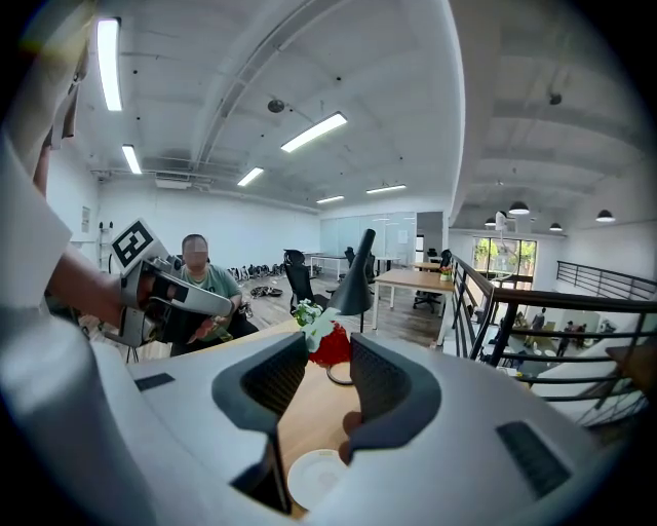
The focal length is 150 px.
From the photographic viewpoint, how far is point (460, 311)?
1560 mm

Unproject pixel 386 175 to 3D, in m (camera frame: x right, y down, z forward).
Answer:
(1.838, -2.716, 4.487)

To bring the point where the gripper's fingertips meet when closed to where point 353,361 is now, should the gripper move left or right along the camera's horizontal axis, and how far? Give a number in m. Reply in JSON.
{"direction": "right", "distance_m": 0.024}

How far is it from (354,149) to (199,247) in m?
4.050

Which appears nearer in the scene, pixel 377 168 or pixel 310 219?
pixel 377 168

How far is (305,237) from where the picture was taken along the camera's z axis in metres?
6.569

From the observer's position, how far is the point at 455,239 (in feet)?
15.834

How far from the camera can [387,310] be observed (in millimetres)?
2681

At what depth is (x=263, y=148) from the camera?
322.6 cm

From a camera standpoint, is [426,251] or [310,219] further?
[310,219]

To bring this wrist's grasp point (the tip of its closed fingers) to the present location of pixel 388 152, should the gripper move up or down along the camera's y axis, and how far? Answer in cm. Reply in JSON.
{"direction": "up", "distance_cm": 281.9}

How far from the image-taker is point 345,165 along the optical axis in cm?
434.8

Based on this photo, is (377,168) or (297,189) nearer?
(377,168)

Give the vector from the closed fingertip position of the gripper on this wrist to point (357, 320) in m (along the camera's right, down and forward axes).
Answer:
(0.463, 0.941, 2.290)

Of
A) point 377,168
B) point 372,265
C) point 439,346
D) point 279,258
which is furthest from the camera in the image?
point 279,258

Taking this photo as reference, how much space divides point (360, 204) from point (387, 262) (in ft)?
8.072

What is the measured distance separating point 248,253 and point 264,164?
2957mm

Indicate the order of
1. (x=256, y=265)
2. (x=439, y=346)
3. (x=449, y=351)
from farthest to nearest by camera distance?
(x=256, y=265) → (x=439, y=346) → (x=449, y=351)

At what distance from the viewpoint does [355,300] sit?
1.426 feet

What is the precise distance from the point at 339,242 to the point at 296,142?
4458 mm

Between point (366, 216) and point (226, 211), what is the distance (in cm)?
495.3

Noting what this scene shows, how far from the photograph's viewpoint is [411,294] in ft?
11.393

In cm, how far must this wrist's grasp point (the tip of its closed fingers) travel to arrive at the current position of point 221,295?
127.6

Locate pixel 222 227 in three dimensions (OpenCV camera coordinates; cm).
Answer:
(-345.1, -101.0, 433.4)

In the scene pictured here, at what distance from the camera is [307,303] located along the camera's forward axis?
0.775 m

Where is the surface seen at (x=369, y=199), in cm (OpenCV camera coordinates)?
(147.5, -222.1, 549.7)

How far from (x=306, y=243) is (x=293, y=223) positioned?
3.408 feet
